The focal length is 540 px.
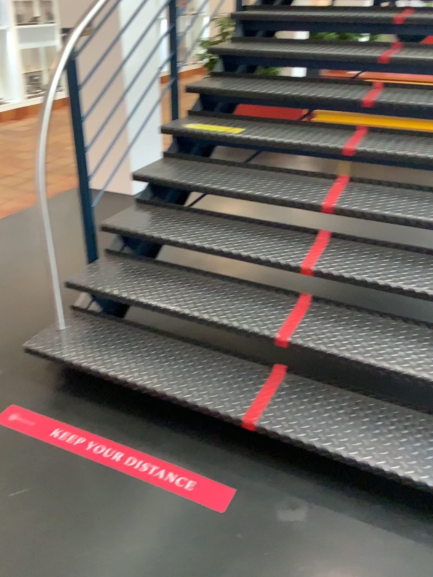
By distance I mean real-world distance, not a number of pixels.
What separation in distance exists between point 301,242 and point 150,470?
1.19 meters

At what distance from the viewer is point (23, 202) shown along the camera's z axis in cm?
442

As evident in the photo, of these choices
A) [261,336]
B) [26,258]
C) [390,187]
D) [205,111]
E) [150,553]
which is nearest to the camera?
[150,553]

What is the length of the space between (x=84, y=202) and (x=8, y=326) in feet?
2.60

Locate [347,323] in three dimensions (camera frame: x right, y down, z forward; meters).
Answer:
(0.52, 0.14, 2.13)

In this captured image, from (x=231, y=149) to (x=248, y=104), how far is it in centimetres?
36

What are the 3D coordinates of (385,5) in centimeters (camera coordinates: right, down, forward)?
(101, -169, 318)

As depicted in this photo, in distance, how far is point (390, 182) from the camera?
2.47 meters

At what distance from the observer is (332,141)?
2.71 m

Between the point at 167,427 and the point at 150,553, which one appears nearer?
the point at 150,553

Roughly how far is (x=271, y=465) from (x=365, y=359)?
1.65 feet

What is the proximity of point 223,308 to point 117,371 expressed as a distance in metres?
0.49

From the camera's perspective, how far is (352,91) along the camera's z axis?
9.35 ft

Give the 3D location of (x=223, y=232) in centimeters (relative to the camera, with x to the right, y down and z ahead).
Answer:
(3, -26, 248)

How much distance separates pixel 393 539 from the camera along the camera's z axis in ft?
5.45

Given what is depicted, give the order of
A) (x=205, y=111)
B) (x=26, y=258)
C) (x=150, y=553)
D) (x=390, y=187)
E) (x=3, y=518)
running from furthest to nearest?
1. (x=26, y=258)
2. (x=205, y=111)
3. (x=390, y=187)
4. (x=3, y=518)
5. (x=150, y=553)

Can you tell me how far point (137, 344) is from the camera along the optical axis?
2279 millimetres

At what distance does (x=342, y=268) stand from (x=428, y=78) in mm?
1286

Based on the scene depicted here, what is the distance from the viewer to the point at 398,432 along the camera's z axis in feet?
5.99

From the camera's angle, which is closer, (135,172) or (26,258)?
(135,172)

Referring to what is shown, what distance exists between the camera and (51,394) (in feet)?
7.37

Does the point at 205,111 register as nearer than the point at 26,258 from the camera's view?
Yes

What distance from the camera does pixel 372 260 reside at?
226 cm
